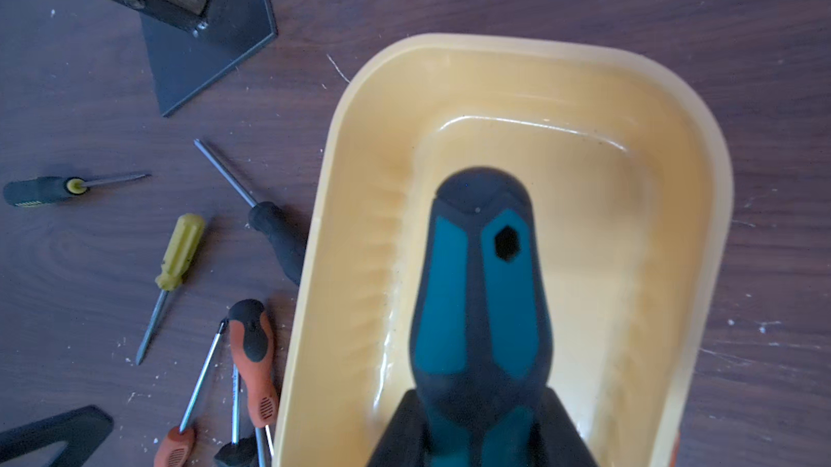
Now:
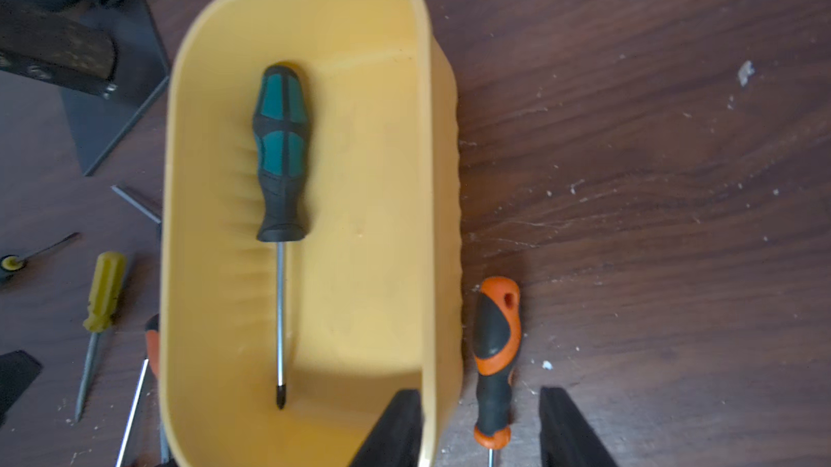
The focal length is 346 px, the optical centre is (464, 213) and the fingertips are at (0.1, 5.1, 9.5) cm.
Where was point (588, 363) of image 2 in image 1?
out of view
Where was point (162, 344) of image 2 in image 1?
[286, 383]
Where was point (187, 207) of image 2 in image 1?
[330, 253]
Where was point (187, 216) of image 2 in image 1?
[328, 262]
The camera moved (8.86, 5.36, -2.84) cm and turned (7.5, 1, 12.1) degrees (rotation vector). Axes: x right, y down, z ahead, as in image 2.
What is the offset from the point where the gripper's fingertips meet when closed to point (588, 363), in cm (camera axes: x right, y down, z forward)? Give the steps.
In image 1: out of view, so can't triangulate
Depth by eye ≈ 17.8 cm
Right of the camera ≈ 6.3 cm
Down from the camera ≈ 7.2 cm
Offset = (right, down, depth) − fingertips = (6.3, 7.2, 17.8) − (0.1, 5.1, 9.5) = (6.2, 2.1, 8.3) cm
Is that point where the fingertips would close? no
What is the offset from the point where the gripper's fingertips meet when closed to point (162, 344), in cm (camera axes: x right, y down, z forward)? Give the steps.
In image 1: (286, 383)
Lens distortion: small
Without the rotation = (286, 383) rotated by (-7.5, -1, -12.1) degrees = (311, 484)
Shift in x = 311 − 162 = 149 px
Pixels from centre = 311 − 464 = -153 px
Depth = (focal length × move right − pixels from centre × move ahead) ÷ shift = (346 × 8.86 − (-153) × (-2.84)) ÷ 149 = (3065.56 − 434.52) ÷ 149 = 2631.04 ÷ 149 = 17.7 cm
Right of the camera ≈ -15.6 cm
Down from the camera ≈ 6.3 cm
Offset = (right, down, depth) − fingertips = (-15.6, 6.3, 17.7) − (0.1, 5.1, 9.5) = (-15.7, 1.2, 8.2) cm
Is that point where the fingertips would close? no
